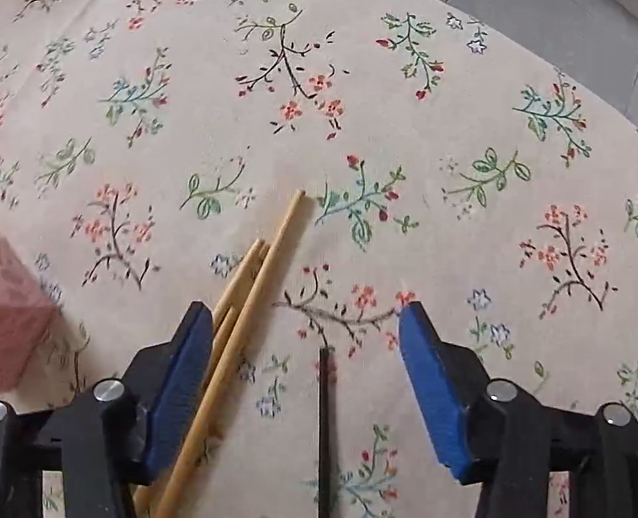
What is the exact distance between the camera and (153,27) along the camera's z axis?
19.8 cm

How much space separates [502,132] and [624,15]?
0.601 m

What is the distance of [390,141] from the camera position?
0.593 feet

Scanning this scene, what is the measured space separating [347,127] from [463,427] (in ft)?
0.475

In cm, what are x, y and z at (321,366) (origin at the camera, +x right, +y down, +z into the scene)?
(0.1, 4.6, 17.1)

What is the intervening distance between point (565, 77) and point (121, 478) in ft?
0.811

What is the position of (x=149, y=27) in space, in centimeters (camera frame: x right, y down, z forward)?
(-9.9, -13.3, 19.8)

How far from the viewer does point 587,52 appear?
0.449 metres

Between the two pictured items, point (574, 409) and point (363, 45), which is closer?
point (574, 409)

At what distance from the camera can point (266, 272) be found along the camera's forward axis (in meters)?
0.175

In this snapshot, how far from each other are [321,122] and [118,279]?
123mm

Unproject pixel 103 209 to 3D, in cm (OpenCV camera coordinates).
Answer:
(-10.9, -2.3, 18.7)

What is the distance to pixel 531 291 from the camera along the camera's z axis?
169mm

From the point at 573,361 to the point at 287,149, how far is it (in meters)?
0.169

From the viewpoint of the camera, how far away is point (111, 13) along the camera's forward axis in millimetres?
202

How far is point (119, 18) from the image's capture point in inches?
7.91

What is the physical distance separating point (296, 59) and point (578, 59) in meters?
0.495

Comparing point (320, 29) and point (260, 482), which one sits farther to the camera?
point (320, 29)

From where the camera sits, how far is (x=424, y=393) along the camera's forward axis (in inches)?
3.87

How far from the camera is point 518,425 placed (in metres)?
0.069
